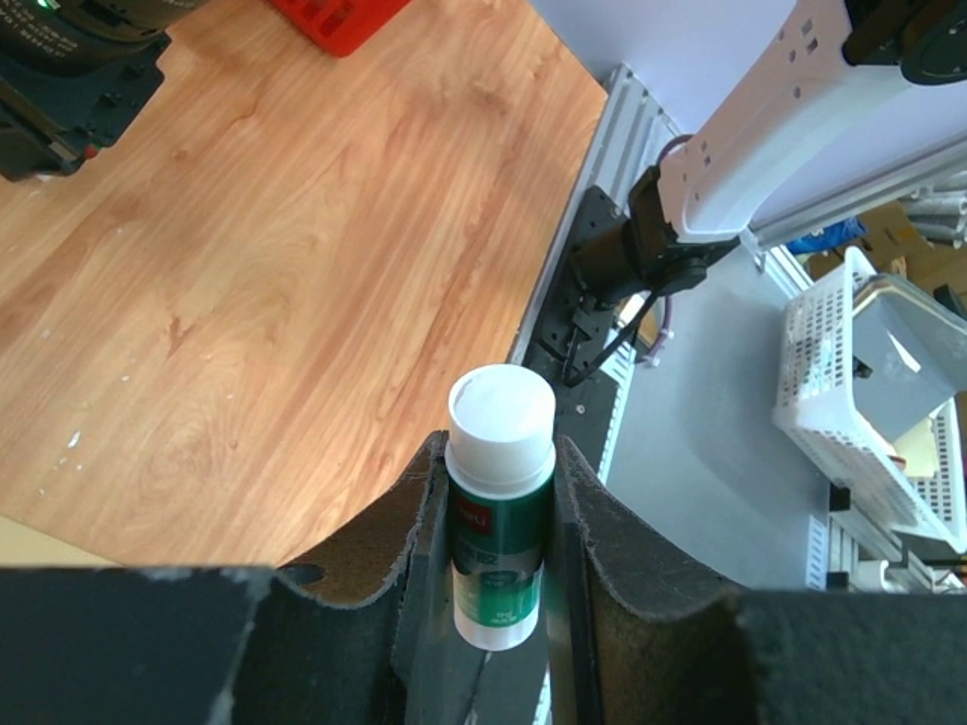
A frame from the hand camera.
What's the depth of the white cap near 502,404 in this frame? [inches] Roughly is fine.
4
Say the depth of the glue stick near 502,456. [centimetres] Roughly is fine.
10
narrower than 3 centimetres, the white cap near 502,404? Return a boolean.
True
